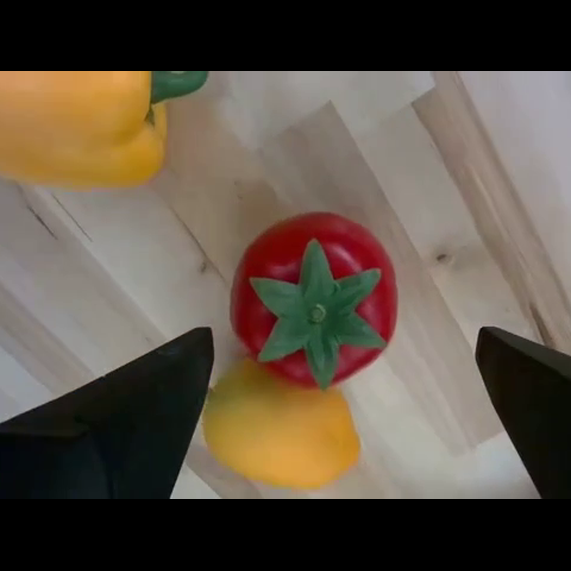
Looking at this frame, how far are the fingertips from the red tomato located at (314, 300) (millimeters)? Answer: 37
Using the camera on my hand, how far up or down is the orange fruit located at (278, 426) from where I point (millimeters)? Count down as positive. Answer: +62
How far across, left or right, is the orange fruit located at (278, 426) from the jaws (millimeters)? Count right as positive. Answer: -28
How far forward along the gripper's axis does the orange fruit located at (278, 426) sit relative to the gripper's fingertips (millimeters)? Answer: 40
